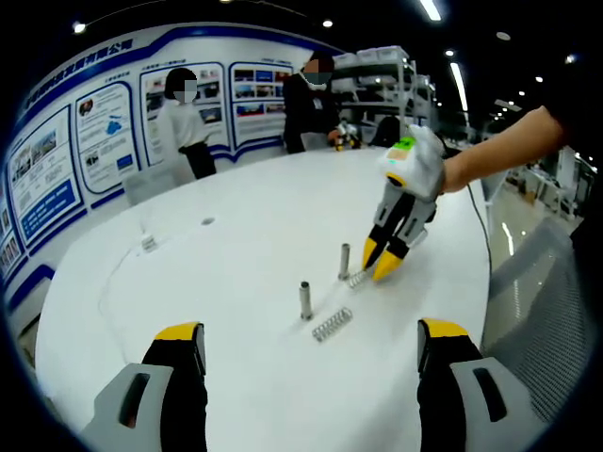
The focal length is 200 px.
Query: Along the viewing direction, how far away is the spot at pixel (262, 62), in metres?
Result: 1.789 metres.
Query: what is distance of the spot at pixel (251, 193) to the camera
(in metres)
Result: 0.640 metres.
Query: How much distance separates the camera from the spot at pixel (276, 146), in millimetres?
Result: 2496 millimetres.
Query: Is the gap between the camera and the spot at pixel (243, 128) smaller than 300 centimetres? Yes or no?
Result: Yes.
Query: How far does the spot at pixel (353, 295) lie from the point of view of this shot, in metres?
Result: 0.261 metres.
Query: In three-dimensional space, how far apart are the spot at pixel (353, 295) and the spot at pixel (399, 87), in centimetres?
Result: 228.4 centimetres.
